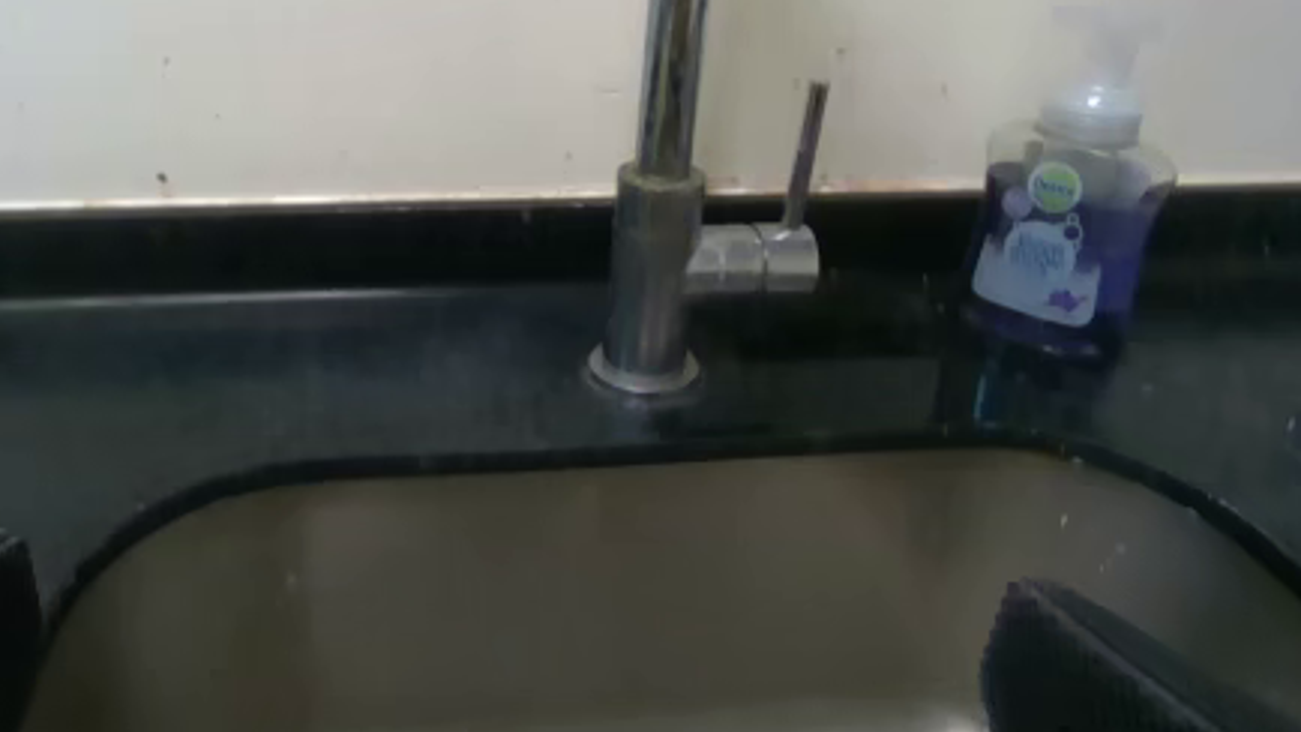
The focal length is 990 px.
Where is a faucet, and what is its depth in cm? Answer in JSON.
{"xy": [678, 259], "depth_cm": 40.9}
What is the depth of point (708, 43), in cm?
48.4
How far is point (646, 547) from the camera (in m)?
0.404
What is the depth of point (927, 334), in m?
0.483
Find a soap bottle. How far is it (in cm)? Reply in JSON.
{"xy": [1077, 181], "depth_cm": 45.0}
